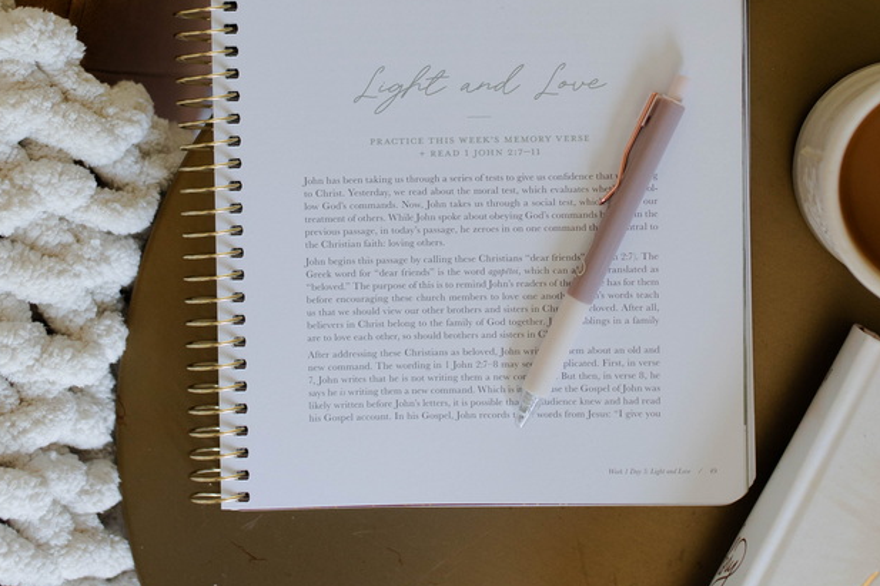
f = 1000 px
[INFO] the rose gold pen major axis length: 136 mm
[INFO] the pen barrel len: 78 mm
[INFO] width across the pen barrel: 9 mm
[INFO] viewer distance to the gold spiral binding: 374 mm
